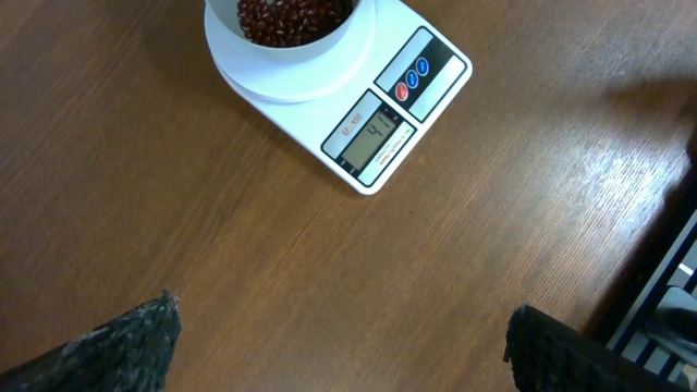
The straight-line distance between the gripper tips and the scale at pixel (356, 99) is 23.9cm.
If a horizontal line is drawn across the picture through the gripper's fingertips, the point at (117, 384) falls below it.
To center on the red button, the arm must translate right.
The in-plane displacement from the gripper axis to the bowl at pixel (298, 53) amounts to 3.6cm to the left and 5.3cm up.
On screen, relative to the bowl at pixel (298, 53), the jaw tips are lower.
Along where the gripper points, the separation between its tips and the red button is 24.5cm.
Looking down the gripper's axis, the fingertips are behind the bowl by 20.3cm.
